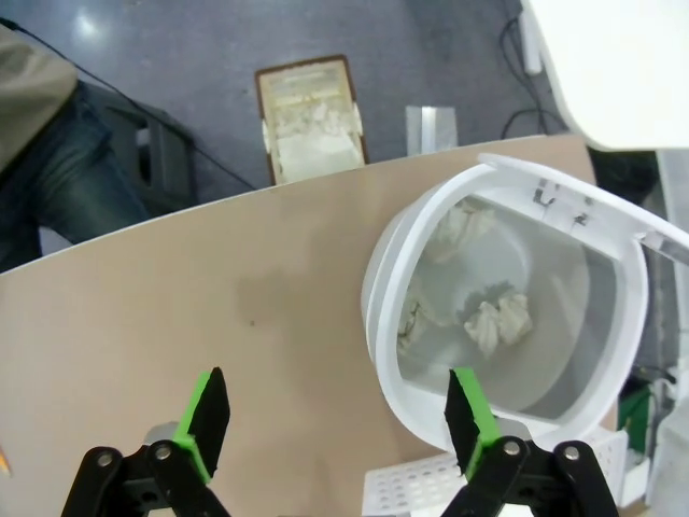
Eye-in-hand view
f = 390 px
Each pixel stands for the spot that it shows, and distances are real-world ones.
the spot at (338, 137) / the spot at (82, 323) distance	0.90 meters
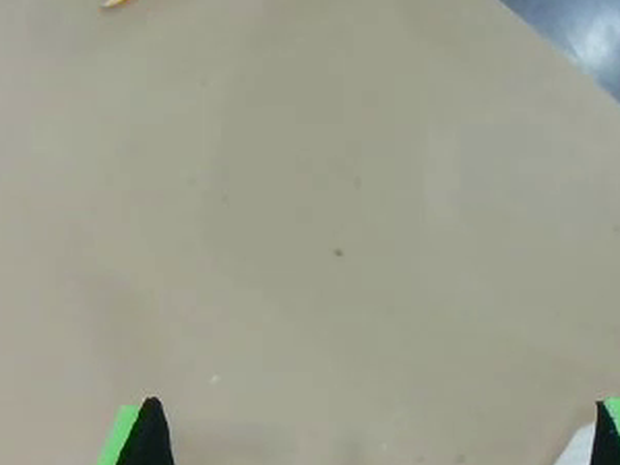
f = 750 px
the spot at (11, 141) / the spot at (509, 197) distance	0.35 meters
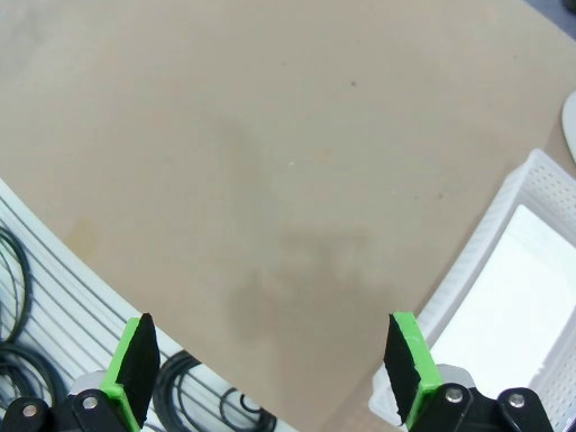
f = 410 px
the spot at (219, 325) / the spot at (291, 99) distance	0.26 meters
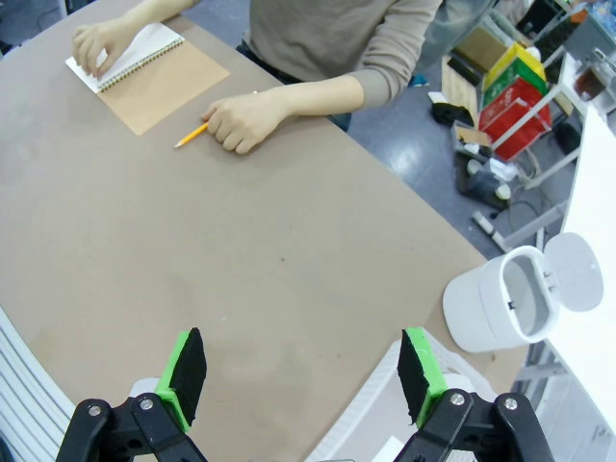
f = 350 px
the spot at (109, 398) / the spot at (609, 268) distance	1.14 meters
